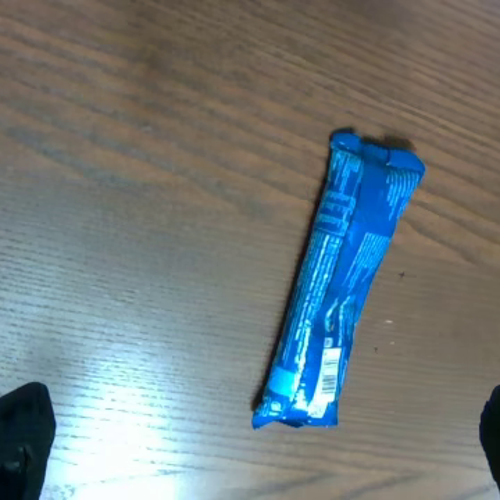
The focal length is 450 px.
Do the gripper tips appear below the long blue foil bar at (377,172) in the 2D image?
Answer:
Yes.
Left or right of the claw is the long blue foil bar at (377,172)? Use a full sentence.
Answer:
The long blue foil bar at (377,172) is positioned to the gripper's right.
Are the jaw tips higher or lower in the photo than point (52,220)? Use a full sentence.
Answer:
In the photo, the jaw tips appear lower than point (52,220).
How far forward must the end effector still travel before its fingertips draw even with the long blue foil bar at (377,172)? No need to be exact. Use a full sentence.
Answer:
In the gripper's forward direction, the gap from the tips to the long blue foil bar at (377,172) measures 19 cm.
